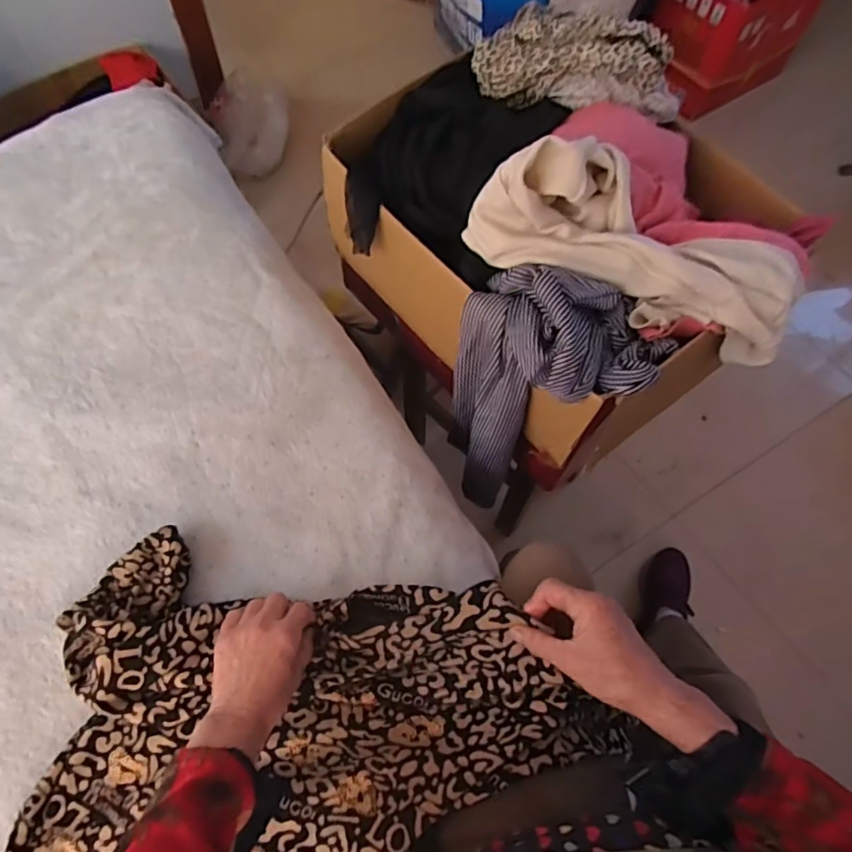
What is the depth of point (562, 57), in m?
0.575
